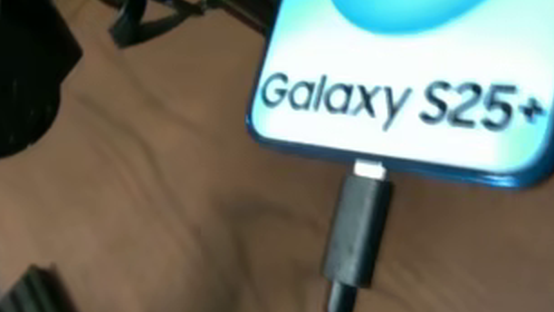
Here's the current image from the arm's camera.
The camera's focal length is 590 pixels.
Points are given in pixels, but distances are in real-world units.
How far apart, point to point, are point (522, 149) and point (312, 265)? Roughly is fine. 33 cm
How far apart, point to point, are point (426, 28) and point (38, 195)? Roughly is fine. 62 cm
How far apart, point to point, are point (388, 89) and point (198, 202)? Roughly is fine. 41 cm
